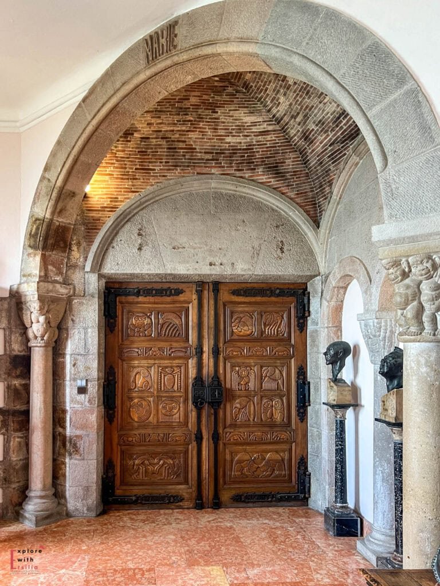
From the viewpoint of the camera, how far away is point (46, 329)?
15.6ft

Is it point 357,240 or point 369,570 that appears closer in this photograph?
point 369,570

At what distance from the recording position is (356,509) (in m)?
4.50

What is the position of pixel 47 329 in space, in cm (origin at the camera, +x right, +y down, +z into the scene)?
(-143, 30, 476)

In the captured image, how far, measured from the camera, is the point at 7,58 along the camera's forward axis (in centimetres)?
388

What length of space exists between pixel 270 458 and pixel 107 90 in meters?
3.38

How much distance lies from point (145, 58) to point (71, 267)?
2043 millimetres

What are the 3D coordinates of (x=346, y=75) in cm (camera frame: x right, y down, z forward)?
(62, -107, 281)

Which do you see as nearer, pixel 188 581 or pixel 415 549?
pixel 415 549

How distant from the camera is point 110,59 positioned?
3859mm

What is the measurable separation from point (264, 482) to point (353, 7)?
3.93 m

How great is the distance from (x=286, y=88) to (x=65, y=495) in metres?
3.79

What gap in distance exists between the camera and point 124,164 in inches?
194

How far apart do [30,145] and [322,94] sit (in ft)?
7.73

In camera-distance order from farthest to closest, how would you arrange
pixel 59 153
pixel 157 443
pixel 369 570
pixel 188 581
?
pixel 157 443 > pixel 59 153 > pixel 188 581 > pixel 369 570

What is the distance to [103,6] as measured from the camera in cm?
329

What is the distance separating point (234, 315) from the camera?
522 cm

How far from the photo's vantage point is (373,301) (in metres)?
3.97

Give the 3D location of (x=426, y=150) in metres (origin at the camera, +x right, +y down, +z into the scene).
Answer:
(0.91, -0.63, 2.52)

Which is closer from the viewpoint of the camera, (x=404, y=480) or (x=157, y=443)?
(x=404, y=480)

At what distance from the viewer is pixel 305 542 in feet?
13.9

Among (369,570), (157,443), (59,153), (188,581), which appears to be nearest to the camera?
(369,570)

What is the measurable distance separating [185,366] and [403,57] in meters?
3.32
